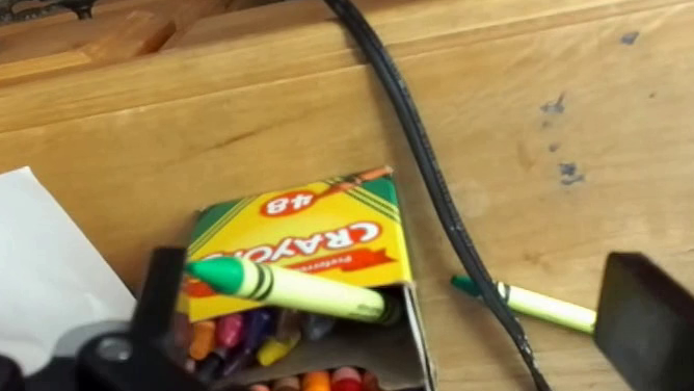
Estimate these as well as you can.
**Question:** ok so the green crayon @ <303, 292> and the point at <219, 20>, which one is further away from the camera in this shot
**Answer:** The point at <219, 20>

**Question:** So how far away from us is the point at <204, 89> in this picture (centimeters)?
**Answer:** Approx. 27.3 cm

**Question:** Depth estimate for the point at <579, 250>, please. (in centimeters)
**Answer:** Approx. 29.8 cm

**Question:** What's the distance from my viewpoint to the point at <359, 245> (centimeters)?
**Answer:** Approx. 22.8 cm

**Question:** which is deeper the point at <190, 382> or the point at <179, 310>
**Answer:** The point at <179, 310>

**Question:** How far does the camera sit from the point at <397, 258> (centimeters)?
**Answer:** Approx. 21.7 cm

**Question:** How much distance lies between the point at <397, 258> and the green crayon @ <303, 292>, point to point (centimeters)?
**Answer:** Approx. 3.1 cm

